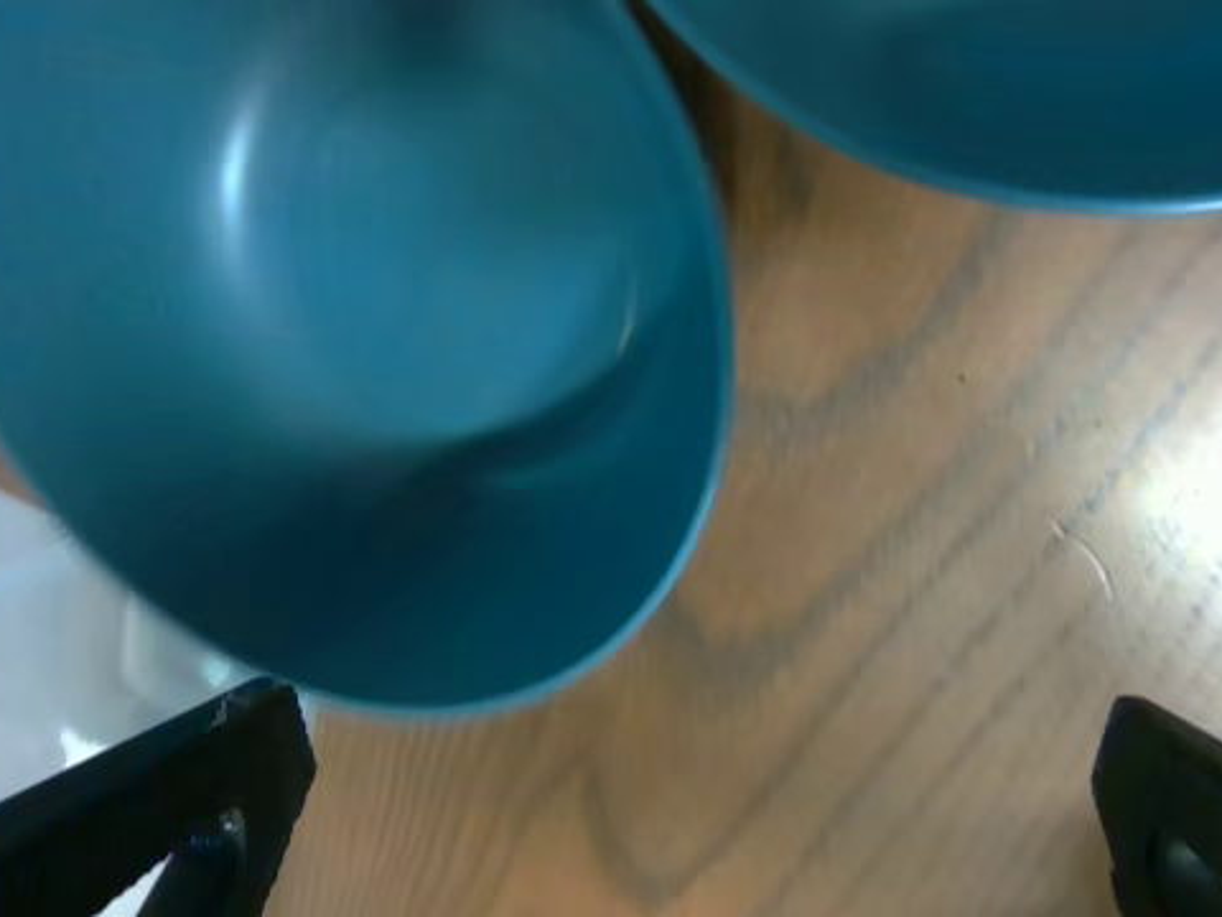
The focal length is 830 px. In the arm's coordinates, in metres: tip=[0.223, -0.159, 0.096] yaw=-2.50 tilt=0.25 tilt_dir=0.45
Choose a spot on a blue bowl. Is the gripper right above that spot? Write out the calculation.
Blue bowl: at (309, 233)
Where the gripper would land: (806, 436)
Gap right in the image ≈ -0.127 m
Gap up in the image ≈ 0.042 m
Image right, in the arm's axes = (cos(yaw), sin(yaw)) = (cos(-2.50), sin(-2.50)) = (-0.801, -0.598)
Image up, in the arm's axes = (-sin(yaw), cos(yaw)) = (0.598, -0.801)
Move = gap right × image right + gap up × image up = -0.127 × (-0.801, -0.598) + 0.042 × (0.598, -0.801) = (0.127, 0.042) m
Goal = tip + move = (0.223, -0.159) + (0.127, 0.042) = (0.350, -0.117) m
Distance to move = √(0.127² + 0.042²) = 0.134 m
Lined up (within 0.02 m)? 0.134 ≥ 0.02, so no
